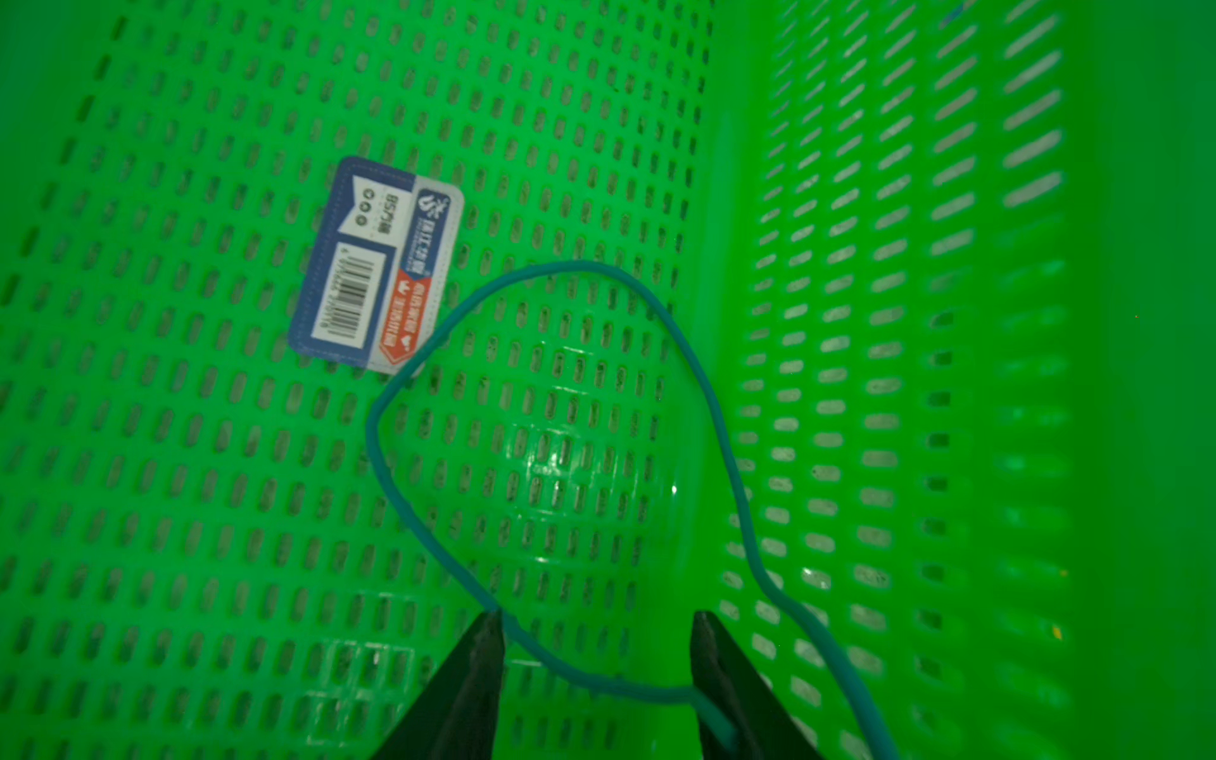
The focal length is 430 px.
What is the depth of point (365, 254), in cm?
14.2
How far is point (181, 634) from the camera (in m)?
0.13
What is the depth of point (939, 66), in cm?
11.7
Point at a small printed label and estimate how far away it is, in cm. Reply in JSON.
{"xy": [365, 318], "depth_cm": 14.0}
